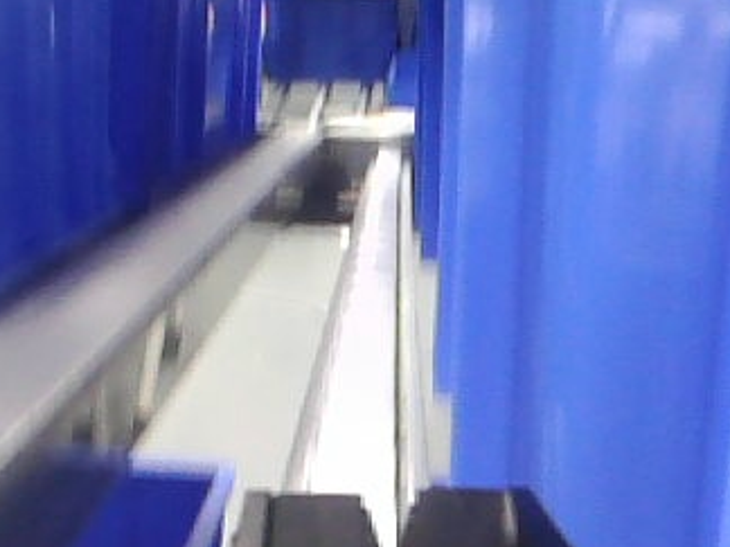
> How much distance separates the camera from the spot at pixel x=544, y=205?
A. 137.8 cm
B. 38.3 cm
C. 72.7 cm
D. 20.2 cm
D.
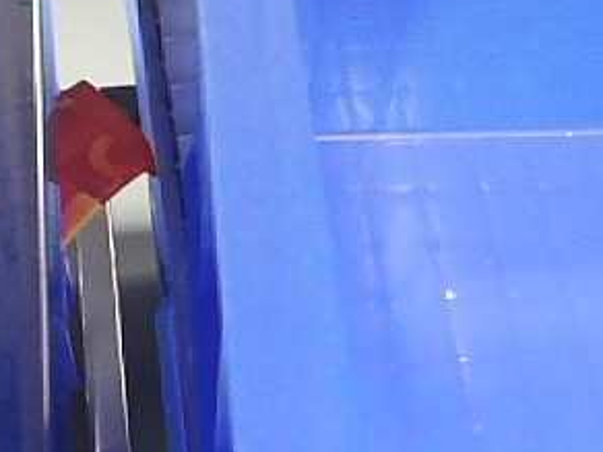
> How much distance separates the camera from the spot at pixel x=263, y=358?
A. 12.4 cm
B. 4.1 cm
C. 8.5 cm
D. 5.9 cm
A.
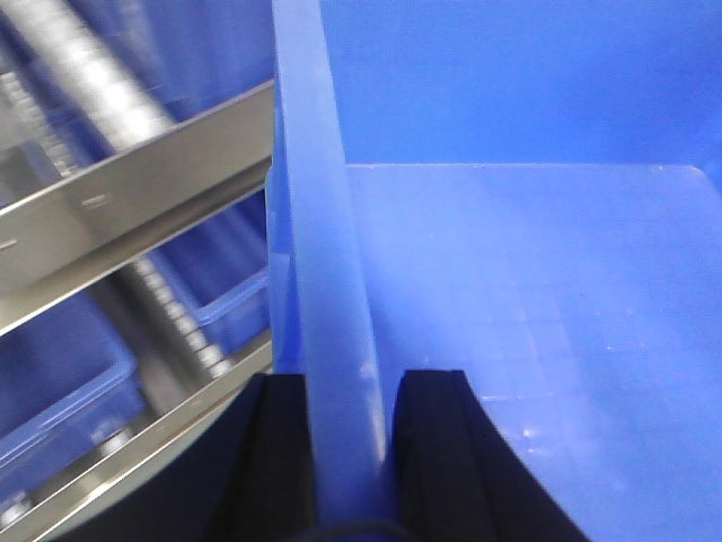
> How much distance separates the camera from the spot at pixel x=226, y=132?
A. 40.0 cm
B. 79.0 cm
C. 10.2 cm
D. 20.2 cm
A.
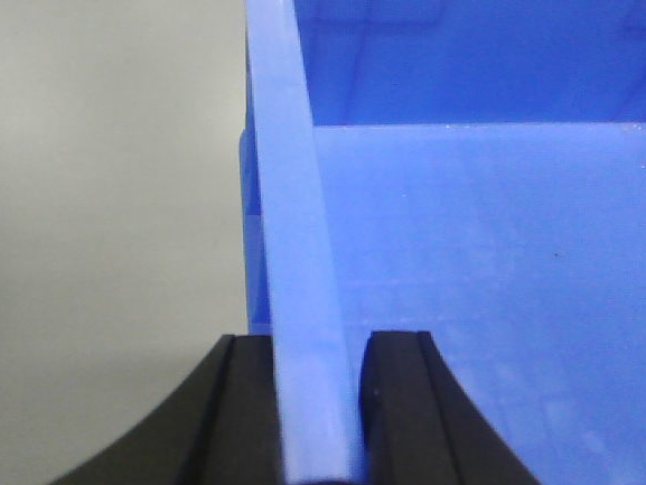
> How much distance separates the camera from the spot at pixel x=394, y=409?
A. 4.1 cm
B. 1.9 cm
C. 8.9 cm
C.
